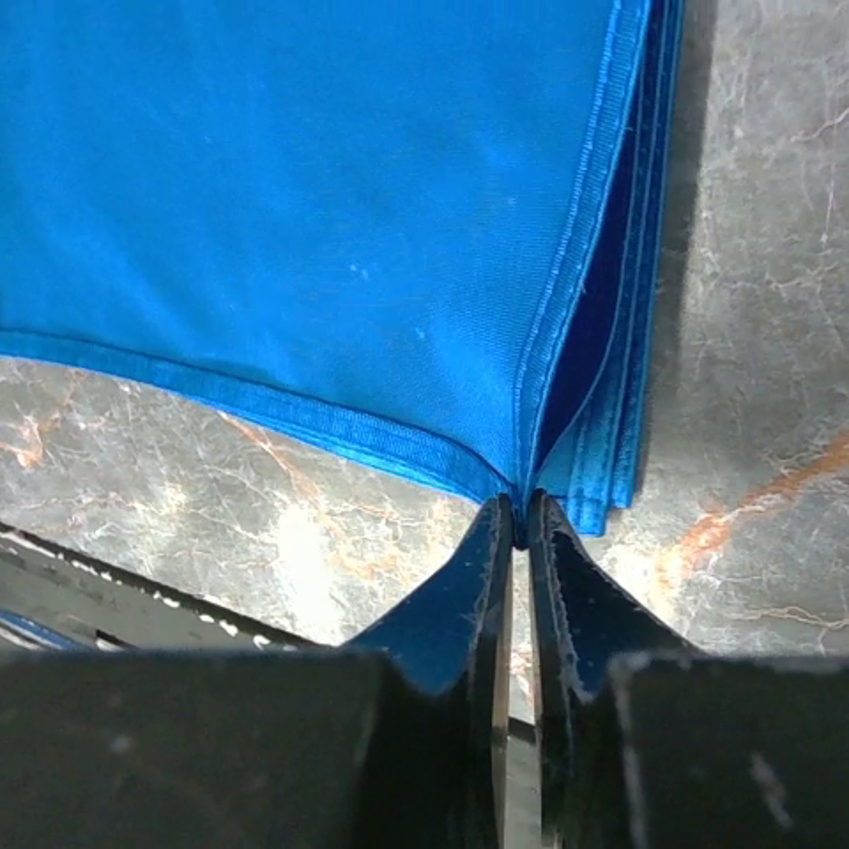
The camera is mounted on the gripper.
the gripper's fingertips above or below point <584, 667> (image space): Above.
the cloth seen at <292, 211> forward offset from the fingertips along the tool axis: 7 centimeters.
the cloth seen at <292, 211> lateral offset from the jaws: 6 centimeters to the left.
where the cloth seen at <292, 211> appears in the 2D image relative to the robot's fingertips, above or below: Above.
